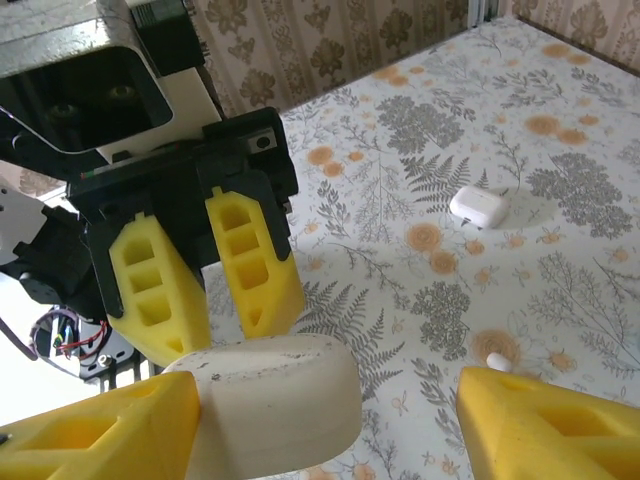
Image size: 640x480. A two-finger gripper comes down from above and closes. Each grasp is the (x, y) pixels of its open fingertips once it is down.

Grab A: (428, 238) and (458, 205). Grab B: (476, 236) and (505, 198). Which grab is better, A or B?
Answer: B

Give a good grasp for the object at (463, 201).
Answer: [[442, 214], [516, 210]]

